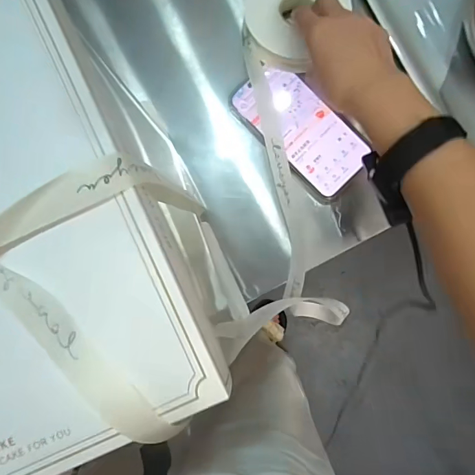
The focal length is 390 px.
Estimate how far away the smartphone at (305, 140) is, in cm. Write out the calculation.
Edges: (245, 81), (350, 180)
Actual span across the line of sight ≈ 16.0 cm
Span in the image = √((350 − 245)² + (180 − 81)²) = 144 px
Distance from the camera = focal length × actual span / span in the image = 390 × 16.0 / 144 = 43.3 cm
